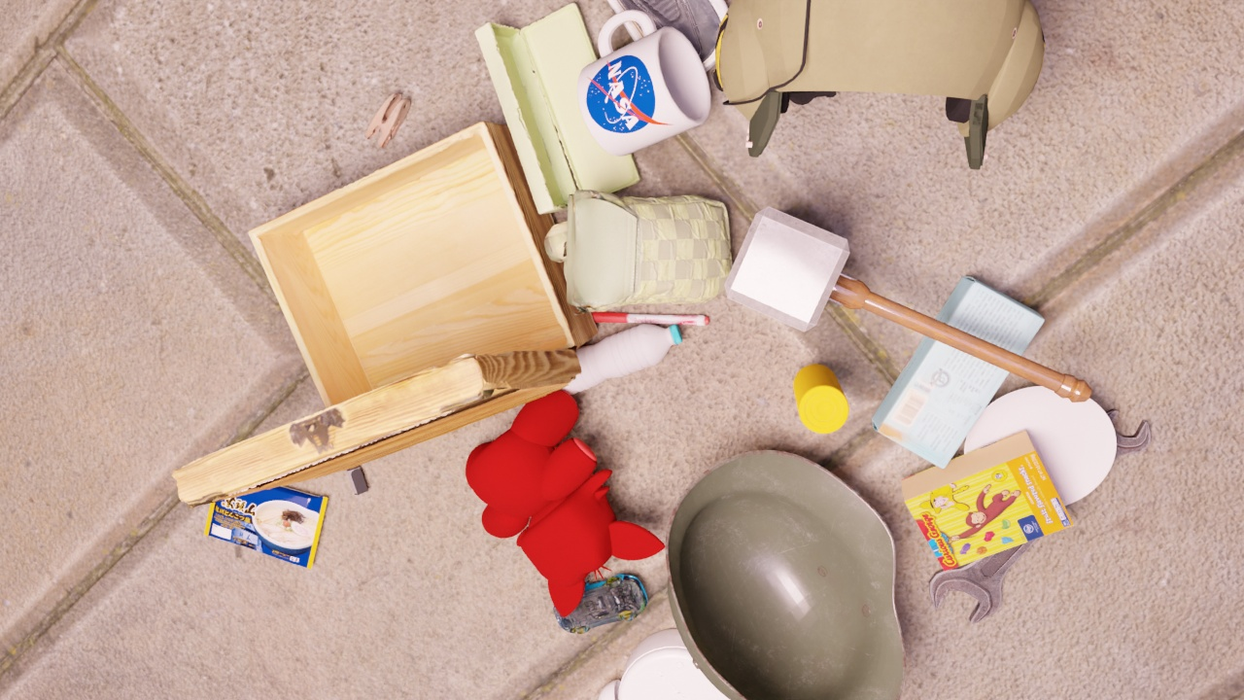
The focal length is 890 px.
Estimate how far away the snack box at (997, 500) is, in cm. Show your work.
Edge pixels: (919, 529), (1049, 476)
Physical size ~ 13.6 cm
Apparent size = sqrt((1049 - 919)**2 + (529 - 476)**2) = 140 px
Distance from the camera = focal length * physical size / apparent size = 890 * 13.6 / 140 = 86.5 cm
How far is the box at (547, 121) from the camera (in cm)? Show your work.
Edge pixels: (493, 22), (559, 210)
Physical size ~ 19.3 cm
Apparent size = sqrt((559 - 493)**2 + (210 - 22)**2) = 199 px
Distance from the camera = focal length * physical size / apparent size = 890 * 19.3 / 199 = 86.3 cm
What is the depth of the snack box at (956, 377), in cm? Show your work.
Edge pixels: (1005, 295), (904, 447)
Physical size ~ 17.7 cm
Apparent size = sqrt((1005 - 904)**2 + (447 - 295)**2) = 182 px
Distance from the camera = focal length * physical size / apparent size = 890 * 17.7 / 182 = 86.6 cm
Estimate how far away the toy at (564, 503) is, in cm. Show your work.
Edge pixels: (476, 447), (575, 609)
Physical size ~ 19.4 cm
Apparent size = sqrt((575 - 476)**2 + (609 - 447)**2) = 190 px
Distance from the camera = focal length * physical size / apparent size = 890 * 19.4 / 190 = 90.9 cm
